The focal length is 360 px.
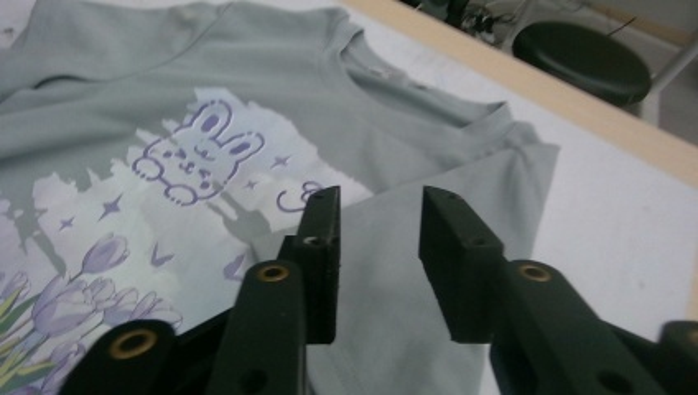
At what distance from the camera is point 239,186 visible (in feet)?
0.720

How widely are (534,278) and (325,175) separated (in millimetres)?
174

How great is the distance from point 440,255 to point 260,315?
0.049 m

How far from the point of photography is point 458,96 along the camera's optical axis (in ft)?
0.969

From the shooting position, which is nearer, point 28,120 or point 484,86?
point 28,120

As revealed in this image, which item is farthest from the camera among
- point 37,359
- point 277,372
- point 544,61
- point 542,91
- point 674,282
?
point 544,61

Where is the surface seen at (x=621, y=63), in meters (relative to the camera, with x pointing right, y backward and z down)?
(0.621, -0.809, -0.304)

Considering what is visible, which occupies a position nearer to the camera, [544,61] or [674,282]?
[674,282]

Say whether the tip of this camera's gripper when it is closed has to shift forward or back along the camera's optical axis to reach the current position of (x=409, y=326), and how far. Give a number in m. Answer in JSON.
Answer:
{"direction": "forward", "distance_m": 0.068}

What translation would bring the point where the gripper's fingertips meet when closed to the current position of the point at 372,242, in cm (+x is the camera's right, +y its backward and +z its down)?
(0.5, -9.3, 2.0)

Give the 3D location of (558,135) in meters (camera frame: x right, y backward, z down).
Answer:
(0.165, -0.280, -0.048)

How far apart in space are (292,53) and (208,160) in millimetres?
131

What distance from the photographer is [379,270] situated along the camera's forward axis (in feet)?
0.643

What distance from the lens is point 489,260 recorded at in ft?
0.246

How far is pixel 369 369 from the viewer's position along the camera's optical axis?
0.167 meters

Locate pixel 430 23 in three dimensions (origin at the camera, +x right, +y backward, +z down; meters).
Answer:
(0.088, -0.383, -0.186)

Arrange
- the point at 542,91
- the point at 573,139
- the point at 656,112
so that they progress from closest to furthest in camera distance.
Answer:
the point at 573,139
the point at 542,91
the point at 656,112

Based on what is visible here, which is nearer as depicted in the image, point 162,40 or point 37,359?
point 37,359

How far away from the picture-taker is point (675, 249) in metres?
0.228

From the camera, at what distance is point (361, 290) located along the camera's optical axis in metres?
0.188

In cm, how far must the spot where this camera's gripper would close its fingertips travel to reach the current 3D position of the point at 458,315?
4.2

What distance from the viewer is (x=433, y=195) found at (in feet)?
0.343

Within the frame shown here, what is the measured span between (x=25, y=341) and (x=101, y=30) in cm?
25.6

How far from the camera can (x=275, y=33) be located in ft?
1.038

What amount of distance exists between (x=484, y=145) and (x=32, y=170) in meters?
0.290

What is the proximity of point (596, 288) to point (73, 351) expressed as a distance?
270 millimetres

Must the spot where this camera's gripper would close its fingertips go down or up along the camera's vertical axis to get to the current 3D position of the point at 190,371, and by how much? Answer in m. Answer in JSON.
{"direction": "down", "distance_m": 0.023}
